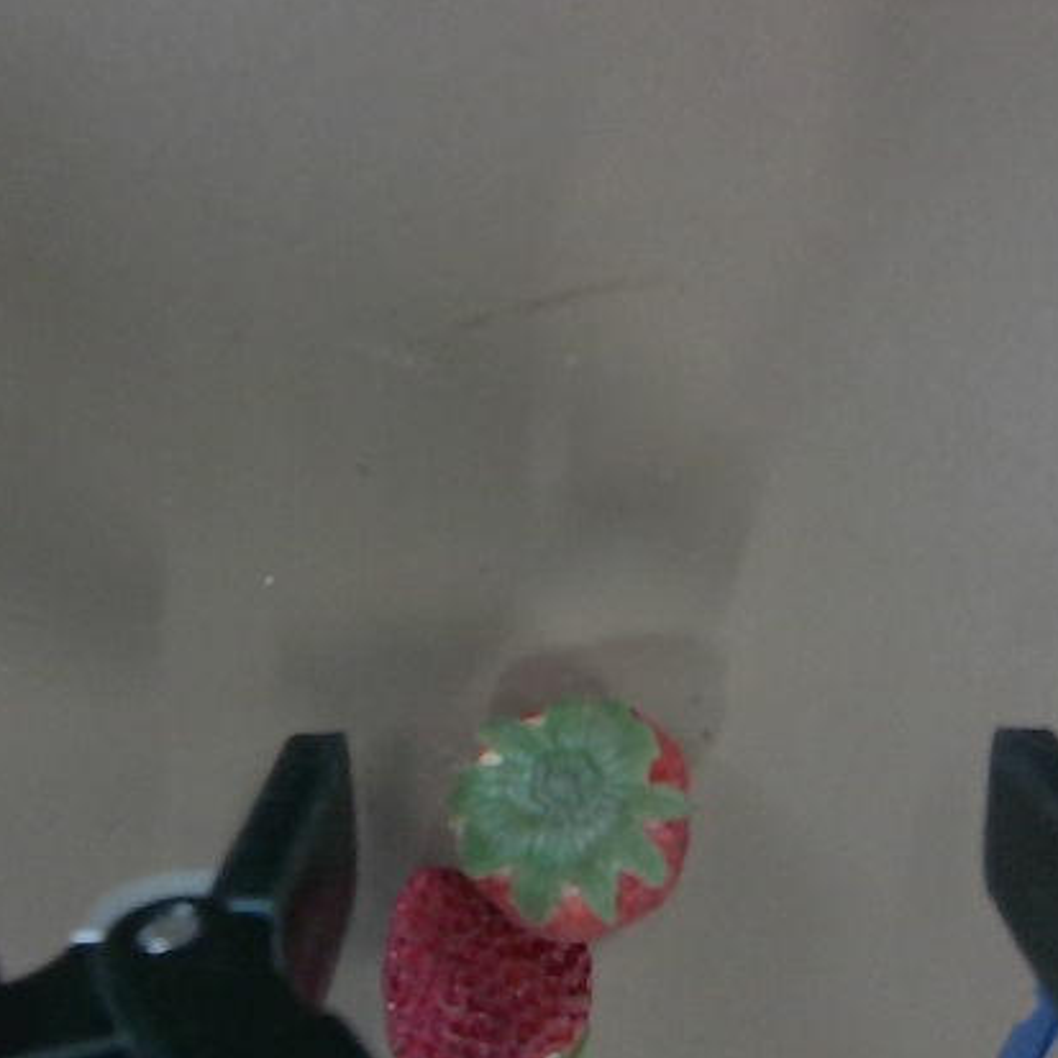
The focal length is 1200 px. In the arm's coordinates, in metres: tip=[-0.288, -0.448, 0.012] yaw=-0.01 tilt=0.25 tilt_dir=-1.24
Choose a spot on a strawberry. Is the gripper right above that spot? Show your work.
Strawberry: at (569, 805)
Spot straight below the gripper: (667, 773)
Offset right in the image ≈ -0.013 m
Offset up in the image ≈ 0.002 m
Image right, in the arm's axes = (cos(yaw), sin(yaw)) = (cos(-0.01), sin(-0.01)) = (1.000, -0.010)
Image up, in the arm's axes = (-sin(yaw), cos(yaw)) = (0.010, 1.000)
Move = offset right × image right + offset up × image up = -0.013 × (1.000, -0.010) + 0.002 × (0.010, 1.000) = (-0.013, 0.002) m
Target = tip + move = (-0.288, -0.448) + (-0.013, 0.002) = (-0.301, -0.446) m
Length of the move = √((-0.013)² + 0.002²) = 0.013 m
Lined up (within 0.02 m)? 0.013 < 0.02, so yes
